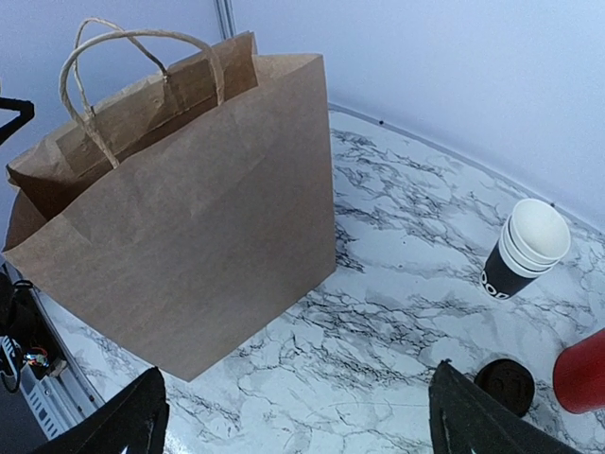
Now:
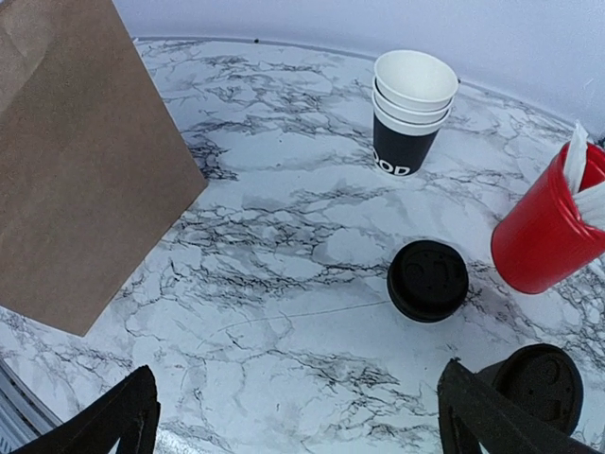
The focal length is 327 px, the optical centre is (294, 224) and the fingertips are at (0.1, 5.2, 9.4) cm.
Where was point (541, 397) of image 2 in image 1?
out of view
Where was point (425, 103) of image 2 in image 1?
[542, 258]
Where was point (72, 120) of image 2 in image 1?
[264, 212]
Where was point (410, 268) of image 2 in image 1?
[495, 382]
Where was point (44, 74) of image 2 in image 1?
[259, 171]
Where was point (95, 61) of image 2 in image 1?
[299, 163]
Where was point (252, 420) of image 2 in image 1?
out of view
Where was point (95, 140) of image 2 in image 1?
[273, 229]
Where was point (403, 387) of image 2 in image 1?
out of view
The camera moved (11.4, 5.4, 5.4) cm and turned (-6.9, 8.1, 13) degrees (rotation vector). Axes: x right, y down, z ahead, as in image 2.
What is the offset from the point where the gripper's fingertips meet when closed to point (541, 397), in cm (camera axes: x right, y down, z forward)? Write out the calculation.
Same point in image 1: out of view, so can't triangulate
Depth by eye ≈ 16.1 cm
Right of the camera ≈ 17.4 cm
Down from the camera ≈ 12.1 cm
Offset = (right, down, depth) − fingertips = (17.4, 12.1, 16.1) − (0.1, 5.2, 9.4) = (17.3, 6.9, 6.7) cm
Between the fingers? no
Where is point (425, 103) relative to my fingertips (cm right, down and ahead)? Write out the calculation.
Same point in image 1: (542, 258)
Lens distortion: too large to triangulate
Depth by eye ≈ 27.0 cm
Right of the camera ≈ 12.1 cm
Down from the camera ≈ -11.1 cm
Offset = (right, down, depth) − fingertips = (12.1, -11.1, 27.0) − (0.1, 5.2, 9.4) = (12.0, -16.3, 17.6) cm
Between the fingers? no
